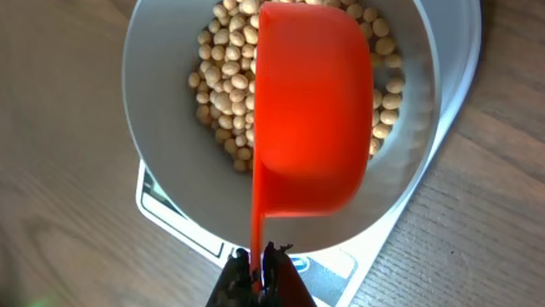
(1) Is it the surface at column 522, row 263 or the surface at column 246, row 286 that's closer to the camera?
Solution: surface at column 246, row 286
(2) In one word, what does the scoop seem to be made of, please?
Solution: Plastic
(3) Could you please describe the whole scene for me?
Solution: A black gripper holds an orange-red scoop over a grey bowl that contains round, beige beans. The bowl rests on a pale device with a small display, which sits on a brown wood-grained surface.
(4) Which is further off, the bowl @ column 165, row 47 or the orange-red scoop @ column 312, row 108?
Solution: bowl
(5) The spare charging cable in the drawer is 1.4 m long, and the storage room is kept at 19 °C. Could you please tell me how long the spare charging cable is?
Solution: 1.4 m
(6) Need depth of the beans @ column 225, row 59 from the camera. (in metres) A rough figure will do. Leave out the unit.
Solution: 0.17
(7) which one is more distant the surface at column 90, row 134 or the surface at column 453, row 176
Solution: surface at column 90, row 134
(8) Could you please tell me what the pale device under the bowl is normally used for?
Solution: Weighing things
